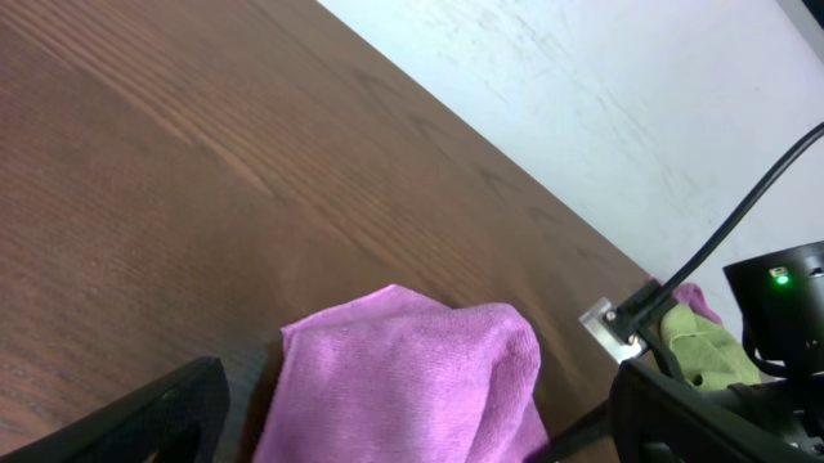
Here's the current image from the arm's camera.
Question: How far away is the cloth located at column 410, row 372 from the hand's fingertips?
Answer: around 12.6 centimeters

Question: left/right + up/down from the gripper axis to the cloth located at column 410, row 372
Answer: left: 0.2 centimeters, down: 8.8 centimeters

